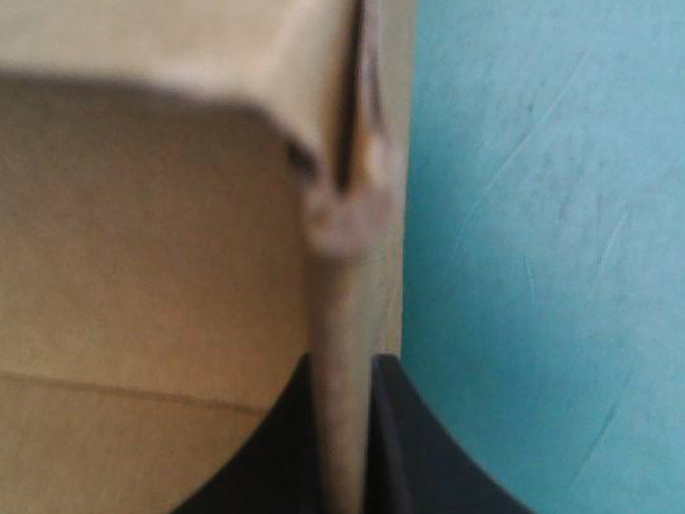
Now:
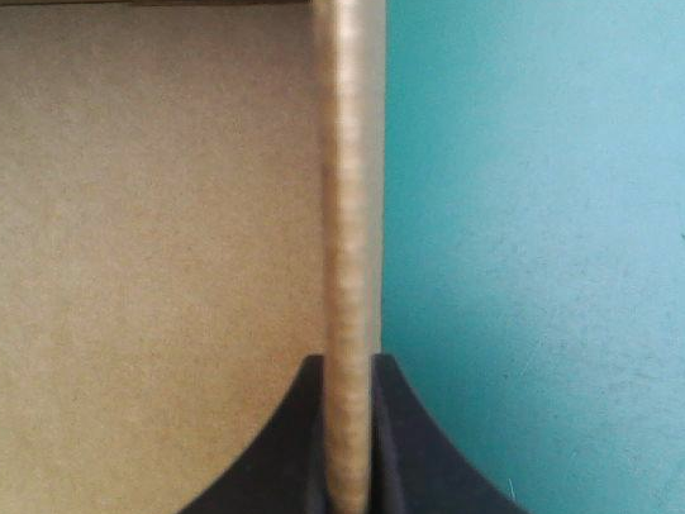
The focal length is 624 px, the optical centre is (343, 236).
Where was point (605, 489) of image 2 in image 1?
[662, 226]
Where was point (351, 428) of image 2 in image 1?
moved
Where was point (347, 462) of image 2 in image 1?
moved
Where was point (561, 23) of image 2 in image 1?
out of view
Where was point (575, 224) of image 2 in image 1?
out of view
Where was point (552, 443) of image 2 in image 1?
[587, 165]
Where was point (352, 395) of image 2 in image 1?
moved
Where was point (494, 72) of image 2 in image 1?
out of view
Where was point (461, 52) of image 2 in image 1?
out of view
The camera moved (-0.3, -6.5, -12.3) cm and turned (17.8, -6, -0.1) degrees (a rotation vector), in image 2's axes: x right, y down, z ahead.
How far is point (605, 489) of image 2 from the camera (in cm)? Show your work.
In image 1: (662, 226)
Lens distortion: small
With the camera's turn undone = (662, 226) rotated by (-17.8, 6, 0.1) degrees = (767, 432)
Disparity in x = 767 - 605 = 162 px
Pixels from centre = 767 - 343 = 424 px
Depth = (focal length × move right - pixels from centre × move ahead) / disparity = (624 × (-0.3) - 424 × (-12.3)) / 162 = (-187.2 - (-5215.2)) / 162 = 5028 / 162 = 31.0 cm
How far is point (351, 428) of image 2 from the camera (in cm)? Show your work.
In image 1: it moved, so can't triangulate
Estimated depth ≈ 8.5 cm
